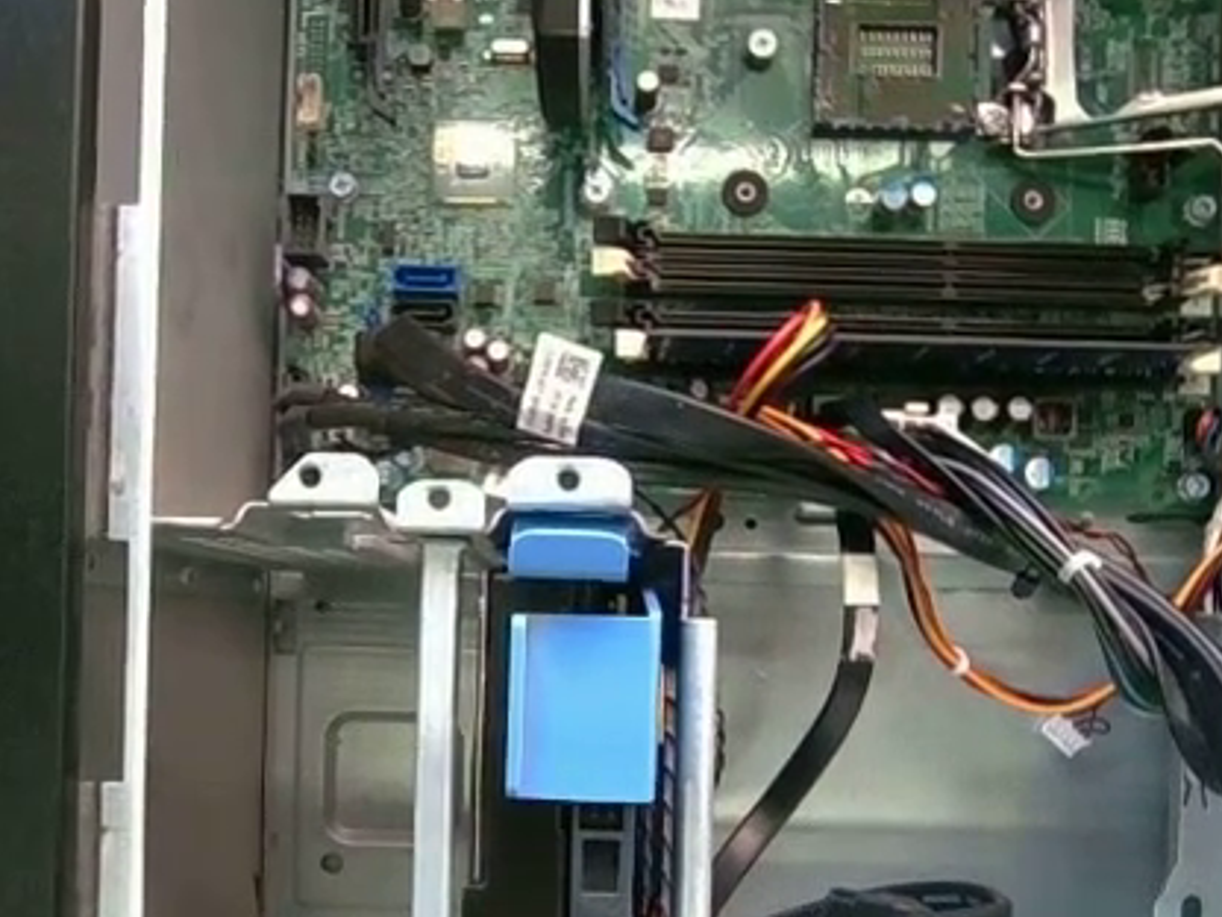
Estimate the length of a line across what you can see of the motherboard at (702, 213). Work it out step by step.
Real size ≈ 24.2 cm
Edges: (286, 213), (1220, 213)
Apparent size = 1220 - 286 = 934 px
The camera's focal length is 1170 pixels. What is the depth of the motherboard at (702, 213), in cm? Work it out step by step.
Depth = focal length · real size / apparent size = 1170 · 24.2 / 934 = 30.3 cm
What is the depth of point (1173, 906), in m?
0.259
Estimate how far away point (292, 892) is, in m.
0.316
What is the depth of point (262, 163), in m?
0.287
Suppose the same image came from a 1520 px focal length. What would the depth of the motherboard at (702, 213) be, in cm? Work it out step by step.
Depth = focal length · real size / apparent size = 1520 · 24.2 / 934 = 39.4 cm
